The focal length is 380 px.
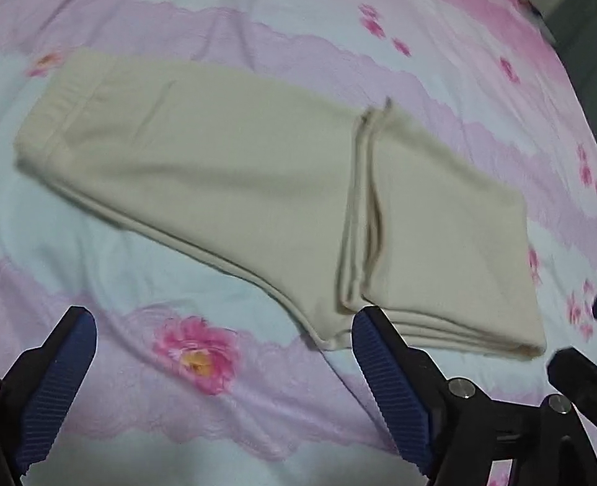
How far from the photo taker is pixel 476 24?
2.299 ft

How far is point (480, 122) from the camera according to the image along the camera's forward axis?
0.544m

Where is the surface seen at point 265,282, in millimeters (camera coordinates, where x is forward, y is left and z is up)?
(334, 29, -35)

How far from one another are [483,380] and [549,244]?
276mm

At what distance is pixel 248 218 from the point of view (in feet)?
1.132

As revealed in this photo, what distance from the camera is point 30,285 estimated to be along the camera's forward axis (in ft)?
0.864

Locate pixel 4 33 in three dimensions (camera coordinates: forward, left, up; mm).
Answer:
(320, 364, 267)

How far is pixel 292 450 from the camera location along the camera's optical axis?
0.916 ft

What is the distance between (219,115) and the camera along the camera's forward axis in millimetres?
364

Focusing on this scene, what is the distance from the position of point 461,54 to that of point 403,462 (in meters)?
0.650

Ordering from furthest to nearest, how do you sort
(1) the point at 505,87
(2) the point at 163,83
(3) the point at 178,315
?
(1) the point at 505,87, (2) the point at 163,83, (3) the point at 178,315

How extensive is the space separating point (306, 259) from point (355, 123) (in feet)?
0.605

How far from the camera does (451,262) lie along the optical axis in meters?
0.412

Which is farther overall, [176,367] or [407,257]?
[407,257]

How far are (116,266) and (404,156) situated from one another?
0.342 metres

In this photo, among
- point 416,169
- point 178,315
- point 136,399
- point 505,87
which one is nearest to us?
point 136,399

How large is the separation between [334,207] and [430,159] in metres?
0.166

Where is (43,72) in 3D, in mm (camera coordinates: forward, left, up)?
(327, 284, 193)

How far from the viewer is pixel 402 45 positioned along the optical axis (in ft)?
1.697

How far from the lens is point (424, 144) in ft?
1.454

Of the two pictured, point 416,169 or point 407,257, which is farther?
point 416,169

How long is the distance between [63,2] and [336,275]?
1.593 ft

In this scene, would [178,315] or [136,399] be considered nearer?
[136,399]
